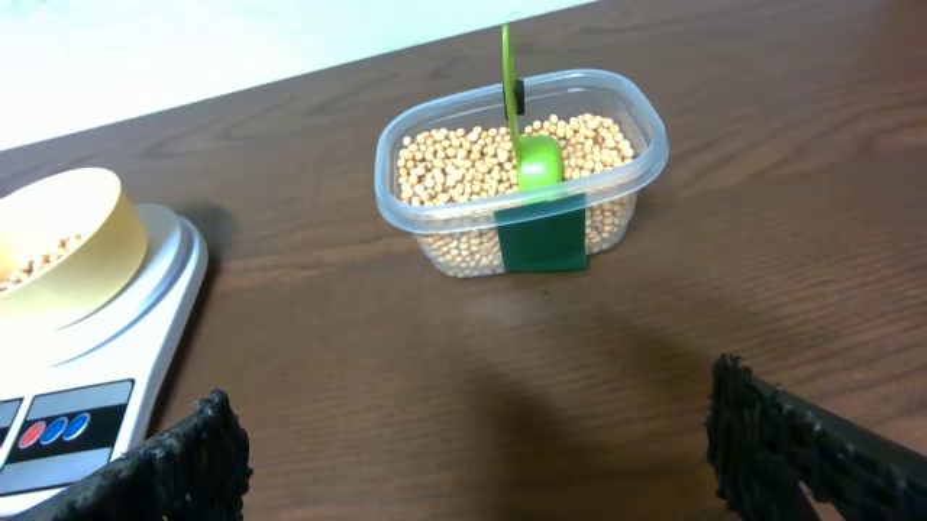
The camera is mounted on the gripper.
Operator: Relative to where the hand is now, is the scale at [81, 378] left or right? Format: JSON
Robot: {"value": "left"}
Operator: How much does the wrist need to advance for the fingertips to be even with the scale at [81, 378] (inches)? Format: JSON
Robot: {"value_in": 5.9}
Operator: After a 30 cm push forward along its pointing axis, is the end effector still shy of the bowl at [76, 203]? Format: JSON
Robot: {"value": false}
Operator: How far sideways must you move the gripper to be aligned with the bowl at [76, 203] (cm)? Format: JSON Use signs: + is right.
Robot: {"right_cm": -27.7}
